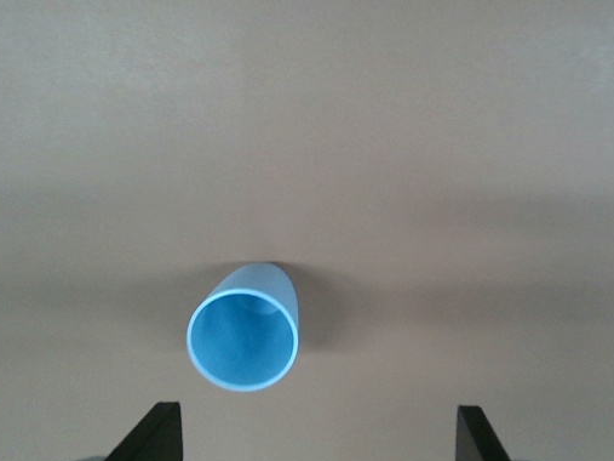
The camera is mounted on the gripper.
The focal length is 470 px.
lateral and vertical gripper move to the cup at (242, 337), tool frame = Left 83 mm, down 47 mm.
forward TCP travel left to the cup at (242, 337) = 235 mm.
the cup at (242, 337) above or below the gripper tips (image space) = Above.
